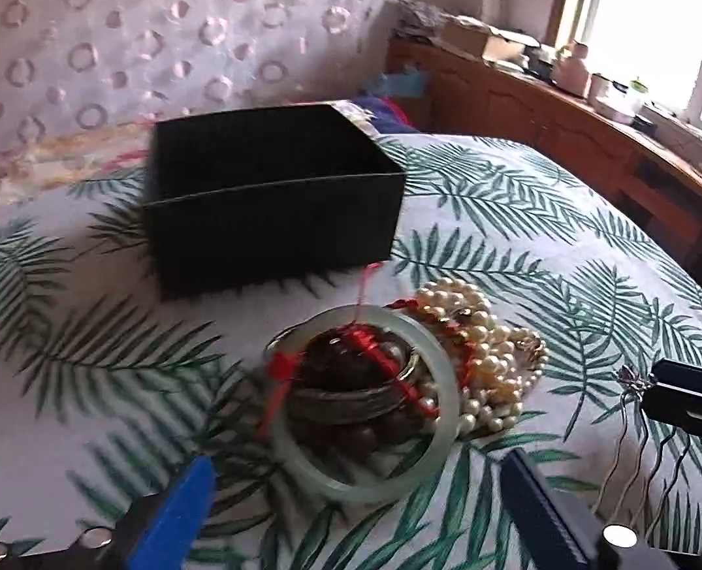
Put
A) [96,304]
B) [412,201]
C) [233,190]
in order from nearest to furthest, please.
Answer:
[233,190] → [96,304] → [412,201]

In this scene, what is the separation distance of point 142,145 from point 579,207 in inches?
45.33

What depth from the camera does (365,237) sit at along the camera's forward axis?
208mm

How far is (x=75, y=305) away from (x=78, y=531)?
0.406 ft

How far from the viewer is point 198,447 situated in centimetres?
13.4

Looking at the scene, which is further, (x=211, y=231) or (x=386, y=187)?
(x=386, y=187)

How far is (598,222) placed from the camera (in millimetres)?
322

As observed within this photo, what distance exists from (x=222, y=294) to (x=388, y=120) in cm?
126.2

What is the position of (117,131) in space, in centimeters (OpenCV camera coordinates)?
(-78.0, -55.0, 112.7)

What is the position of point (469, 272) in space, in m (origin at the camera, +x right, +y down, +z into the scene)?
(0.069, -0.008, 0.230)

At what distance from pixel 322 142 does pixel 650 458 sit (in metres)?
0.284

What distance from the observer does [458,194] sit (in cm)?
31.0

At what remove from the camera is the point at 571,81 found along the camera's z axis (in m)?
1.327

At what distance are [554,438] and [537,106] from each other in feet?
4.946

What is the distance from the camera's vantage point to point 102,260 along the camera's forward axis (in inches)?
8.25

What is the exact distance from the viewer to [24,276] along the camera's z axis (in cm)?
19.5

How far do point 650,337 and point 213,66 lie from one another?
6.794 ft

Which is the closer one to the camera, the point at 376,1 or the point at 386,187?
the point at 386,187

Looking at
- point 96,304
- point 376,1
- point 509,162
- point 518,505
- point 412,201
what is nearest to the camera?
point 518,505

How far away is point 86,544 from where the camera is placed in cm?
5.6

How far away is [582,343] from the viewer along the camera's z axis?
0.199 m

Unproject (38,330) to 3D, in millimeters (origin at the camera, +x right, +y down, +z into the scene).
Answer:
(-166, 17, 165)

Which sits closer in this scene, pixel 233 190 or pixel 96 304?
pixel 233 190
